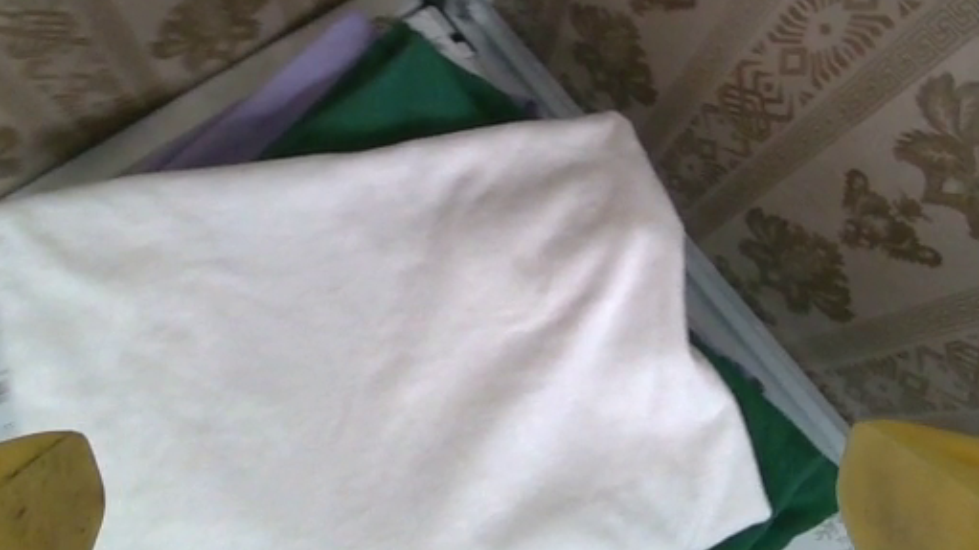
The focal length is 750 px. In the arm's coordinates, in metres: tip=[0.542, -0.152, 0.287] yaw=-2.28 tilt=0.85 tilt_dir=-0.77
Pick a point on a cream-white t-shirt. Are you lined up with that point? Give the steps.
Cream-white t-shirt: pixel (361, 353)
Where the gripper would land if it went straight down: (430, 487)
Gap right in the image ≈ -0.027 m
Gap up in the image ≈ 0.050 m
Image right, in the arm's axes = (cos(yaw), sin(yaw)) = (cos(-2.28), sin(-2.28)) = (-0.651, -0.759)
Image up, in the arm's axes = (-sin(yaw), cos(yaw)) = (0.759, -0.651)
Move = gap right × image right + gap up × image up = -0.027 × (-0.651, -0.759) + 0.050 × (0.759, -0.651) = (0.056, -0.012) m
Target = tip + move = (0.542, -0.152) + (0.056, -0.012) = (0.598, -0.164) m
Distance to move = √(0.056² + (-0.012)²) = 0.057 m
Lined up (within 0.02 m)? 0.057 ≥ 0.02, so no
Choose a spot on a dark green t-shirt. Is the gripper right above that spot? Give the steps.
Dark green t-shirt: pixel (418, 92)
Where the gripper would land if it went straight down: (430, 487)
Gap right in the image ≈ -0.005 m
Gap up in the image ≈ 0.172 m
Image right, in the arm's axes = (cos(yaw), sin(yaw)) = (cos(-2.28), sin(-2.28)) = (-0.651, -0.759)
Image up, in the arm's axes = (-sin(yaw), cos(yaw)) = (0.759, -0.651)
Move = gap right × image right + gap up × image up = -0.005 × (-0.651, -0.759) + 0.172 × (0.759, -0.651) = (0.134, -0.108) m
Target = tip + move = (0.542, -0.152) + (0.134, -0.108) = (0.676, -0.260) m
Distance to move = √(0.134² + (-0.108)²) = 0.172 m
Lined up (within 0.02 m)? 0.172 ≥ 0.02, so no
